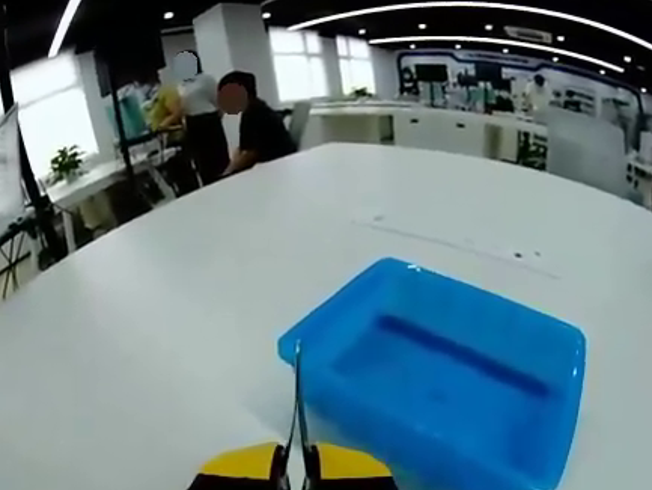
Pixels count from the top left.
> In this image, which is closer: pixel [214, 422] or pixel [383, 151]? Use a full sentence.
When pixel [214, 422] and pixel [383, 151] are compared by distance to the camera, the closer is pixel [214, 422].
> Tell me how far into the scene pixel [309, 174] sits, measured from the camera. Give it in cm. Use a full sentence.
The photo places pixel [309, 174] at a depth of 71.8 centimetres.
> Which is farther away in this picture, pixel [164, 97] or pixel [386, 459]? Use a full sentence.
When pixel [164, 97] and pixel [386, 459] are compared by camera distance, the farther is pixel [164, 97].
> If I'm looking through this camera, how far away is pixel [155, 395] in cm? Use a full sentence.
Pixel [155, 395] has a depth from the camera of 19.7 centimetres.
